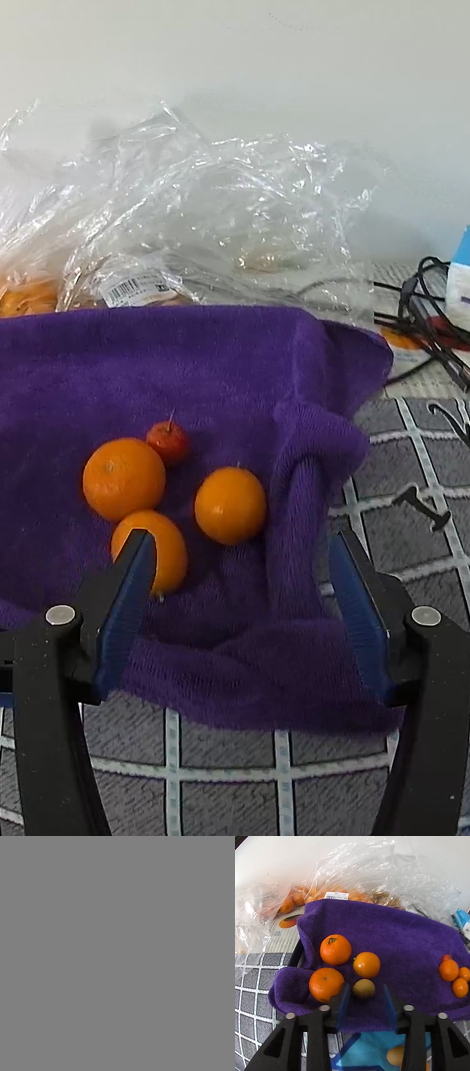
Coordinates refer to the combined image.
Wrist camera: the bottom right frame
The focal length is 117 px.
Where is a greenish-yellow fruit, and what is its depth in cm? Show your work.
Location: (363, 988)
Edges: (356, 996), (371, 981)
Apparent size = sqrt((371 - 356)^2 + (996 - 981)^2) = 21 px
Physical size: about 2.4 cm
Distance = focal length * physical size / apparent size = 117 * 2.4 / 21 = 13.4 cm
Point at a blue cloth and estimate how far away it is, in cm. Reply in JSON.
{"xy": [368, 1048], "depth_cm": 10.5}
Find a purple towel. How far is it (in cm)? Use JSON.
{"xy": [397, 938], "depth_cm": 21.3}
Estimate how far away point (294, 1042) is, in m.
0.044
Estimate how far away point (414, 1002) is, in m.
0.144
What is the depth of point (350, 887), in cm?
23.4
